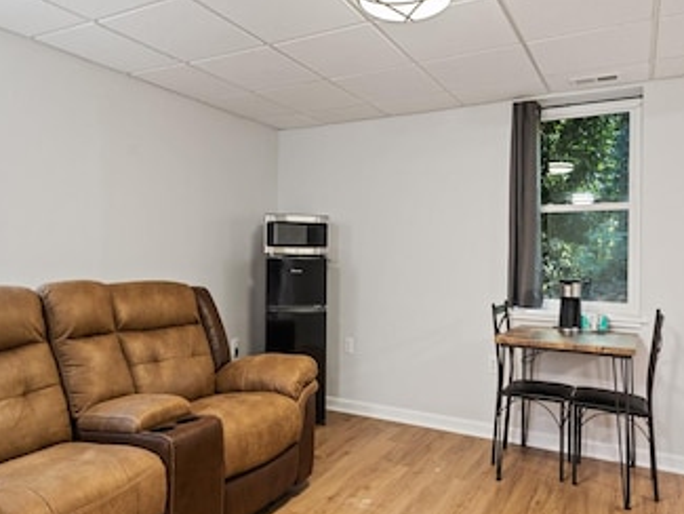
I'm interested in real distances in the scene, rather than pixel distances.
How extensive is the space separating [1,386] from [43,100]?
5.45 ft

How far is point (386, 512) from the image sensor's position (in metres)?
2.83

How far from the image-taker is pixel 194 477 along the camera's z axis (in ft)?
7.44

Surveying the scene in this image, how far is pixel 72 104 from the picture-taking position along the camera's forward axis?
3251mm

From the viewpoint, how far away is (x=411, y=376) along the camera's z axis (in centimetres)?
437

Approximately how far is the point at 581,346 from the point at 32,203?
3.19m

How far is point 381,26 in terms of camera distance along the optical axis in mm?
2734

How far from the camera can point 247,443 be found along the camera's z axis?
2.60 m

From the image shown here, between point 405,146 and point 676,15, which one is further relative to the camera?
point 405,146

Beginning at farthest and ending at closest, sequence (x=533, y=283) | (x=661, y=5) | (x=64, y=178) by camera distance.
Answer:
(x=533, y=283) > (x=64, y=178) > (x=661, y=5)

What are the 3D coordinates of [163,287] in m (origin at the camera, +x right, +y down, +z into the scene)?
(-1.07, 0.19, 3.29)

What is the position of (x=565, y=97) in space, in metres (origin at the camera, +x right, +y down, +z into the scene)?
(1.57, -1.12, 3.83)

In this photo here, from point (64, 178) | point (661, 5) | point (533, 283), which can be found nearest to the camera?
point (661, 5)

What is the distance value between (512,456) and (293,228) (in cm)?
230

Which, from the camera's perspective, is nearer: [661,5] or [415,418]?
[661,5]

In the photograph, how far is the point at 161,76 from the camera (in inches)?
141

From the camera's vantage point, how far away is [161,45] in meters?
3.04

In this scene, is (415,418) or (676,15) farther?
(415,418)

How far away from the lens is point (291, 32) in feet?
9.26

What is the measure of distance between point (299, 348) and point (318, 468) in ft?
3.40

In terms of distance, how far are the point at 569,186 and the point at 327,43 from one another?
2078mm

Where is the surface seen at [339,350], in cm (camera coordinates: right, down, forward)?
(-1, 82, 475)

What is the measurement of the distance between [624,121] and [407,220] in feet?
5.55
